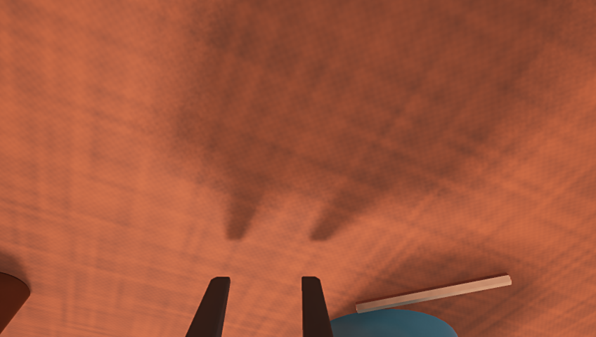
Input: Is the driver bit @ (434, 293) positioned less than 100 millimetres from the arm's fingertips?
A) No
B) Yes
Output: B
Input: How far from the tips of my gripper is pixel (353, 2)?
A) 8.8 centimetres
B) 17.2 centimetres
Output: A
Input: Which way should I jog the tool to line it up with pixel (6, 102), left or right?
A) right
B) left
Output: B
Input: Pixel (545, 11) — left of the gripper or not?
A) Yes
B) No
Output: B
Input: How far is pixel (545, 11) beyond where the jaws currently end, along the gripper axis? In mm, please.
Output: 10 millimetres
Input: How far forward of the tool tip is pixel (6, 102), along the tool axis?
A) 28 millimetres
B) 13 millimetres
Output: B
